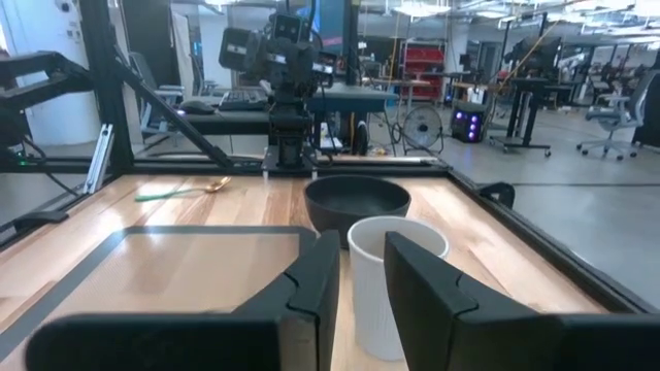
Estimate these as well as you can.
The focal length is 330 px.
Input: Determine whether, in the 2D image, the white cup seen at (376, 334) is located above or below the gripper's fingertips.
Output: below
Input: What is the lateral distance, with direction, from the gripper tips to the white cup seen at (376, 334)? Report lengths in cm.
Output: right: 2.9 centimeters
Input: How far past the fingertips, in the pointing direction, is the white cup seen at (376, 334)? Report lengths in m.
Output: about 0.127 meters
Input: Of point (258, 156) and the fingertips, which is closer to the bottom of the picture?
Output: the fingertips
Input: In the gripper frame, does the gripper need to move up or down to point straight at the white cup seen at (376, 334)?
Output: down
